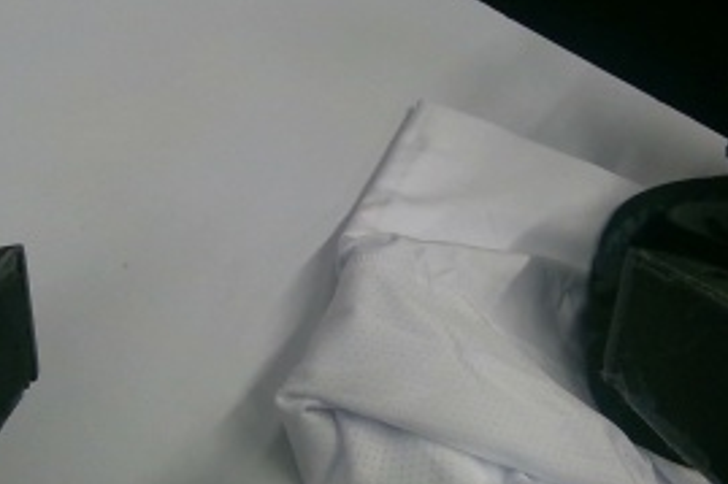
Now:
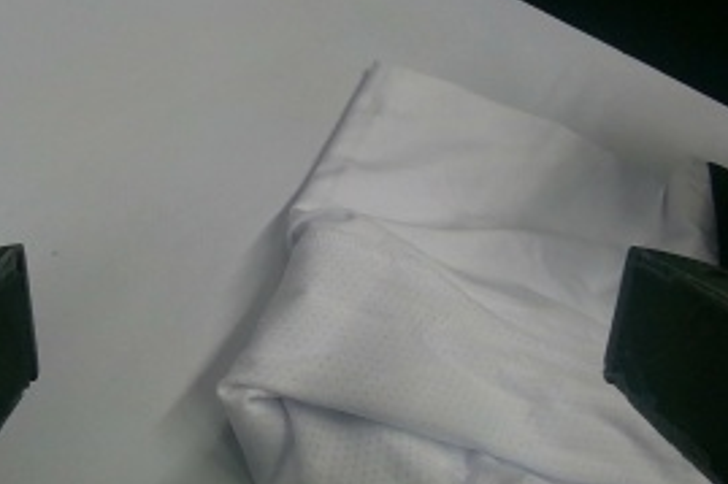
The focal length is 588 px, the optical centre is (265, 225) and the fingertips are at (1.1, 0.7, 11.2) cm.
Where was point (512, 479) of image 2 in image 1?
out of view
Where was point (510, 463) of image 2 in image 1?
[544, 482]
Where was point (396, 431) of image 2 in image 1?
[439, 445]
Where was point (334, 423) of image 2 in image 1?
[381, 434]
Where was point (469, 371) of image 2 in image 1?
[507, 392]
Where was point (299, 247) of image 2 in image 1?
[346, 270]
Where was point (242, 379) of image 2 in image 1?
[298, 390]
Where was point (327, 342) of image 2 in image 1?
[375, 357]
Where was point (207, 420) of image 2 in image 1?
[263, 426]
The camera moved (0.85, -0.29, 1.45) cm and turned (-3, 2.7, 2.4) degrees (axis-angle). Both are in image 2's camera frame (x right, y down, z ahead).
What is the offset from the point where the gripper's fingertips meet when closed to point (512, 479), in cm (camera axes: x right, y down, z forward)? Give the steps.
Match in image 1: out of view, so can't triangulate
Estimated depth ≈ 14.1 cm
Right of the camera = (x - centre x) * depth / focal length = (512 - 265) * 14.1 / 588 = 5.9 cm
Down from the camera = (y - centre y) * depth / focal length = (479 - 225) * 14.1 / 588 = 6.1 cm
From the fingertips = (right, down, depth) - fingertips = (5.9, 6.1, 14.1) - (1.1, 0.7, 11.2) = (4.8, 5.4, 2.9) cm
Is that point where the fingertips would close? no
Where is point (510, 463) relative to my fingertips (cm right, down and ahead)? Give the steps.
Match in image 1: (544, 482)
Lens distortion: small
Without the rotation = (544, 482) rotated by (3, -2.7, -2.4) degrees = (515, 430)
Parallax in y = 430 - 463 = -33 px
Pixels from centre = 430 - 225 = 205 px
Depth = (focal length * move down - pixels from centre * move ahead) / parallax = (588 * (-0.29) - 205 * 1.45) / (-33) = (-170.52 - 297.25) / (-33) = -467.77 / (-33) = 14.2 cm
Right of the camera = (x - centre x) * depth / focal length = (510 - 265) * 14.2 / 588 = 5.9 cm
Down from the camera = (y - centre y) * depth / focal length = (463 - 225) * 14.2 / 588 = 5.7 cm
From the fingertips = (right, down, depth) - fingertips = (5.9, 5.7, 14.2) - (1.1, 0.7, 11.2) = (4.8, 5.0, 3.0) cm
Is that point where the fingertips would close? no
